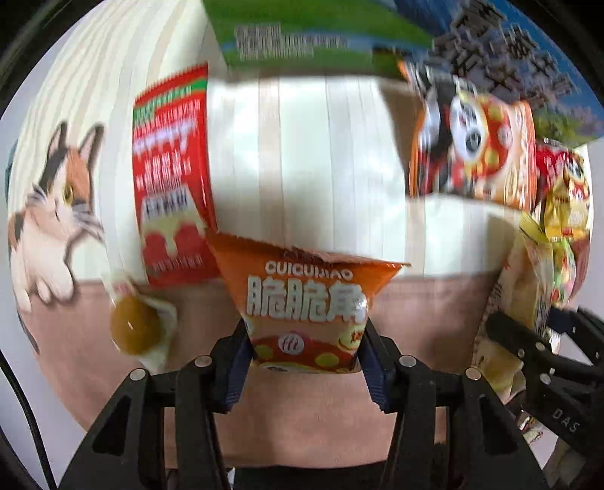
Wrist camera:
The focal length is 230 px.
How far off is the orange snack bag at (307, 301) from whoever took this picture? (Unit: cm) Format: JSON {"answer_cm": 8.4}
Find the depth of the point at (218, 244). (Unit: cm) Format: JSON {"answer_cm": 8.7}
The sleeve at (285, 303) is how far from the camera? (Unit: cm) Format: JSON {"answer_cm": null}
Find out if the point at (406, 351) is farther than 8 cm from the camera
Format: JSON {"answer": true}
